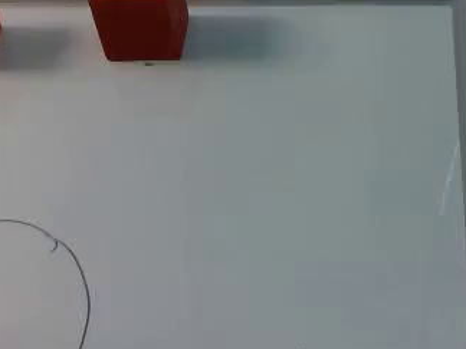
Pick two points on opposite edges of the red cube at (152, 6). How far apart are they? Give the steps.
Real size ≈ 6.0 cm
Opposite edges: (91, 8), (186, 6)
Apparent size = √((186 − 91)² + (8 − 6)²) = 95 px
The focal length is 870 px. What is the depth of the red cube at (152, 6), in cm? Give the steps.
Depth = focal length × real size / apparent size = 870 × 6.0 / 95 = 54.9 cm
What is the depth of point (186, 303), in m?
0.45
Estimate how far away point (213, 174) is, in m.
0.50
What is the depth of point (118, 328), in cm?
43.8
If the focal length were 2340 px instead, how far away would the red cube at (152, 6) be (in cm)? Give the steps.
Depth = focal length × real size / apparent size = 2340 × 6.0 / 95 = 147.8 cm
